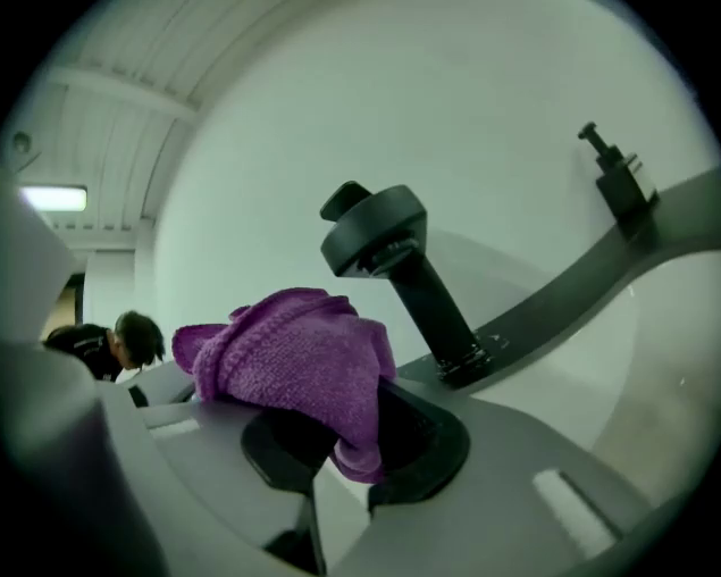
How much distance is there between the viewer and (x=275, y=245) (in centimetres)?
30.9

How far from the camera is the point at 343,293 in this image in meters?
0.257

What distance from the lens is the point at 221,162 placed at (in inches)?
16.33

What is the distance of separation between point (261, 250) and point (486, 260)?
39.2cm

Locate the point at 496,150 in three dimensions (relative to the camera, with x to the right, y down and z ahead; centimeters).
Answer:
(18.3, -18.6, 15.5)

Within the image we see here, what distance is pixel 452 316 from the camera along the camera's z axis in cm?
13.3

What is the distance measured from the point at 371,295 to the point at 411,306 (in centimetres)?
9.7

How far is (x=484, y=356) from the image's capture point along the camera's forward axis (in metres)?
0.116

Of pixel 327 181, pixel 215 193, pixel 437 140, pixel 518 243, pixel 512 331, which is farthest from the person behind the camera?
pixel 215 193

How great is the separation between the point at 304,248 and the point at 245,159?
14.48 inches

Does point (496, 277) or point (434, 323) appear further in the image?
point (496, 277)

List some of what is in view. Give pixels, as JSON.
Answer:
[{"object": "faucet", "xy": [397, 250]}, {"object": "cloth", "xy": [295, 365]}]

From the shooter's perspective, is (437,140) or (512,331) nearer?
(512,331)

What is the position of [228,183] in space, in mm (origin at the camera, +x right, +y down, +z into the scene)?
(-390, -310, 386)

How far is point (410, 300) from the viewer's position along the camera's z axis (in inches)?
5.79

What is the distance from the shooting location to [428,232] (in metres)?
0.204

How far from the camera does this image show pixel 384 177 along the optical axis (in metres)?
0.221

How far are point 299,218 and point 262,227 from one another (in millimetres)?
105
